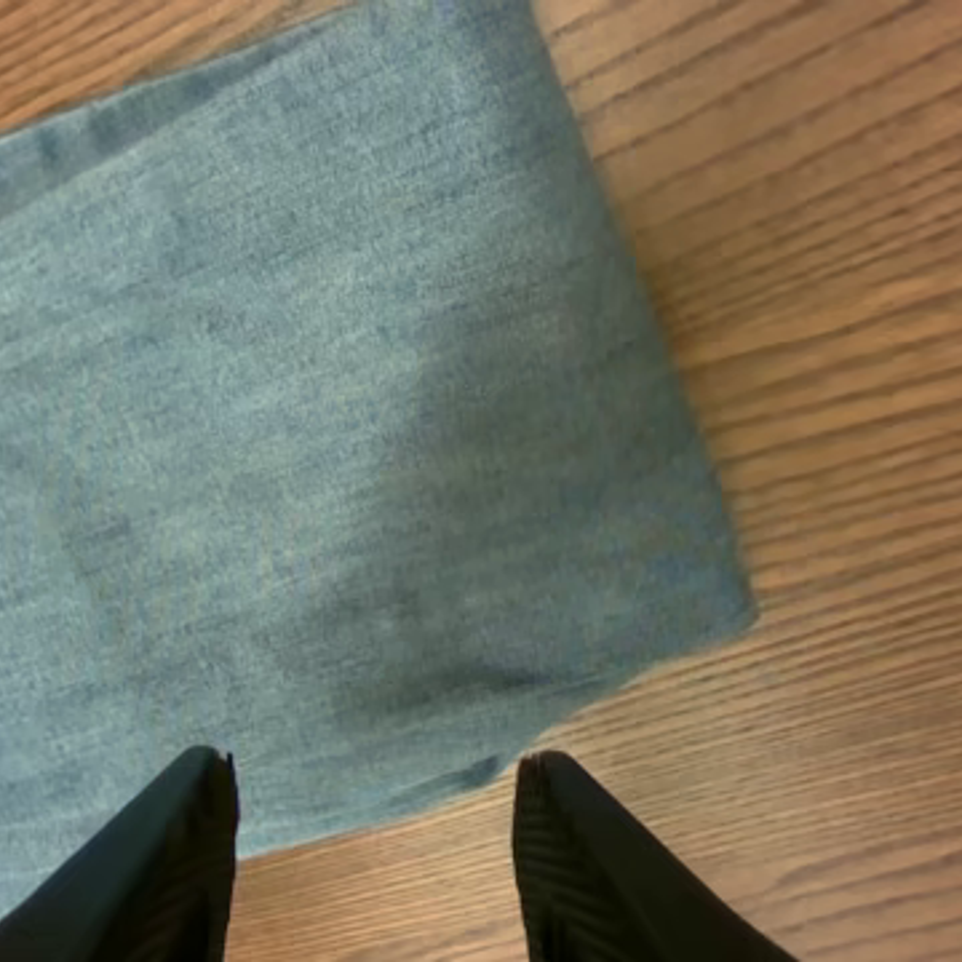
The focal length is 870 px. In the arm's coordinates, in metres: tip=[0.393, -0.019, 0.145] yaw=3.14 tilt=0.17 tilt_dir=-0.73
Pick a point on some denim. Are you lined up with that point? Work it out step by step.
Denim: at (150, 444)
Going straight down, the gripper lands at: (444, 432)
Offset right in the picture ≈ -0.085 m
Offset up in the picture ≈ -0.008 m
Picture right, in the arm's axes = (cos(yaw), sin(yaw)) = (cos(3.14), sin(3.14)) = (-1.000, 0.002)
Picture up, in the arm's axes = (-sin(yaw), cos(yaw)) = (-0.002, -1.000)
Move = offset right × picture right + offset up × picture up = -0.085 × (-1.000, 0.002) + (-0.008) × (-0.002, -1.000) = (0.085, 0.008) m
New position = tip + move = (0.393, -0.019) + (0.085, 0.008) = (0.478, -0.011) m
Length of the move = √(0.085² + 0.008²) = 0.085 m
Lined up (within 0.02 m)? 0.085 ≥ 0.02, so no
